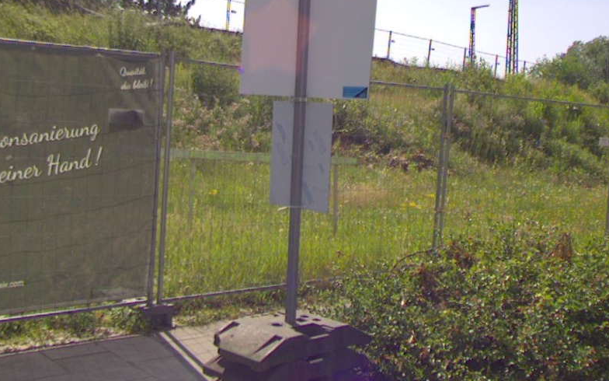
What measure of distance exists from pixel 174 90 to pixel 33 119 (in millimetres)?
1101

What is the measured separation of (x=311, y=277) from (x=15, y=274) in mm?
2949

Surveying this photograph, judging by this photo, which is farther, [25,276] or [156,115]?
[156,115]

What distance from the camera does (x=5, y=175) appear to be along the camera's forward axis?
482cm

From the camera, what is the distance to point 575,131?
2995 cm

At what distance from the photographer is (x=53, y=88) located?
5017 millimetres

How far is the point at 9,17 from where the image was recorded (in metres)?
22.6

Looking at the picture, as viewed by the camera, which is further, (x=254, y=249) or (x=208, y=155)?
(x=208, y=155)

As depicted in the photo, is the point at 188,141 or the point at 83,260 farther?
the point at 188,141

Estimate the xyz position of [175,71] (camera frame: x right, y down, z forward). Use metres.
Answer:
(-0.95, -0.84, 5.59)

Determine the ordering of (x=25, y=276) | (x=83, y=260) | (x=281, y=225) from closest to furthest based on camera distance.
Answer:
(x=25, y=276) → (x=83, y=260) → (x=281, y=225)

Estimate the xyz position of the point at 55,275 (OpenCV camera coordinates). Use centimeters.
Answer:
(-173, 57, 528)

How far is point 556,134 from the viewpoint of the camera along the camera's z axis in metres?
29.1

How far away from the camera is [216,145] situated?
1625cm

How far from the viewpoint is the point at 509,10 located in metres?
68.1

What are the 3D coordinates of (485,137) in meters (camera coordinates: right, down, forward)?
(5.96, -1.71, 25.89)

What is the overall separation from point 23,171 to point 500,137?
23.1 m

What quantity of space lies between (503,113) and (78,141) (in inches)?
979

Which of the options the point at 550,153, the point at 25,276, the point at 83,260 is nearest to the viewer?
the point at 25,276

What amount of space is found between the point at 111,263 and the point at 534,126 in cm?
2608

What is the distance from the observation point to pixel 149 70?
5.51m

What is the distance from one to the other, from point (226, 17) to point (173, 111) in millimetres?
26576

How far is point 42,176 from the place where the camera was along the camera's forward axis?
5.02 m
